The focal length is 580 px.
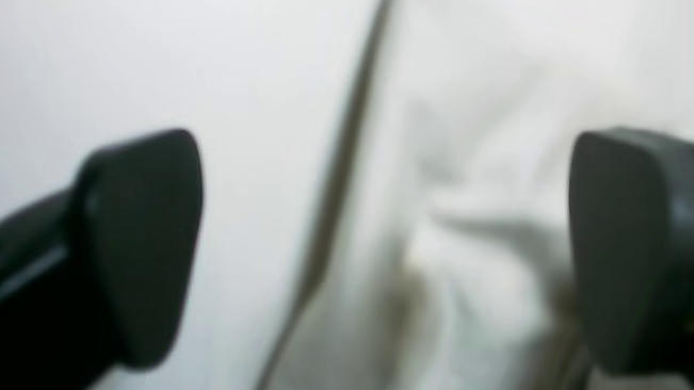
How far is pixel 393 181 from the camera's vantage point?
0.185 meters

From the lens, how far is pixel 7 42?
13.5 cm

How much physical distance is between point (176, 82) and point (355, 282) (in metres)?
0.078

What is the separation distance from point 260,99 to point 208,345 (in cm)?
7.2

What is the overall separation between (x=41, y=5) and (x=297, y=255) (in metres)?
0.091

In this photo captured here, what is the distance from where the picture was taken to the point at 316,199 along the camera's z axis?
176 millimetres

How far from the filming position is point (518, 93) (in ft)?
0.667

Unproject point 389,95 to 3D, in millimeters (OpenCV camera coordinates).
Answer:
(14, -31, 180)

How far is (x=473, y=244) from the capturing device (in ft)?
0.657

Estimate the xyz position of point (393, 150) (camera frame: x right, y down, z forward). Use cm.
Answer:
(1.5, -1.4, 18.3)

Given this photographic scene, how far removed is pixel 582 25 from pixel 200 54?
0.142 meters

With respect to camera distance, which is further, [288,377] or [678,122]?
[678,122]

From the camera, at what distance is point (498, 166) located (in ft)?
0.660

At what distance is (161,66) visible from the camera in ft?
0.494

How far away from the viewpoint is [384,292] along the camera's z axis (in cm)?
18.6

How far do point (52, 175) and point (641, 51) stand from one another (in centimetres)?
21.5

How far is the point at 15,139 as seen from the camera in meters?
0.139

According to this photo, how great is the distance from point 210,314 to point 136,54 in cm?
7.3

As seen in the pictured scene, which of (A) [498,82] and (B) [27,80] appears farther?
(A) [498,82]

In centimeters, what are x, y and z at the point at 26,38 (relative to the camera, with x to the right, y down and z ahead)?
(-7.2, -3.5, 13.7)
